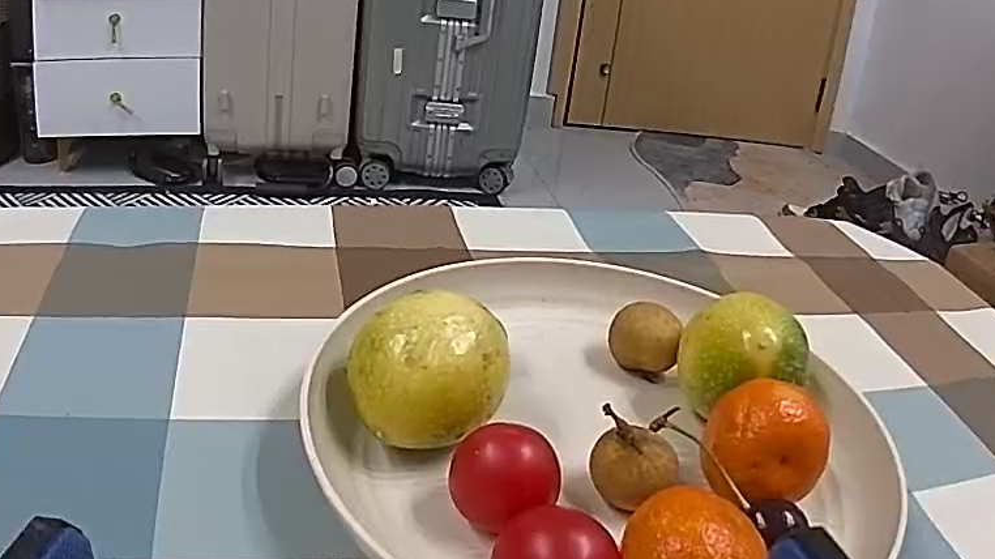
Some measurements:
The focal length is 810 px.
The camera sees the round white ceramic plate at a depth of 324 millimeters.
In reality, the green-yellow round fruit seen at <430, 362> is 48 millimeters wide.
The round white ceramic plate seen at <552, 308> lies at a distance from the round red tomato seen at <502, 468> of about 125 millimeters.
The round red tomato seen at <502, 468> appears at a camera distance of 210 millimeters.
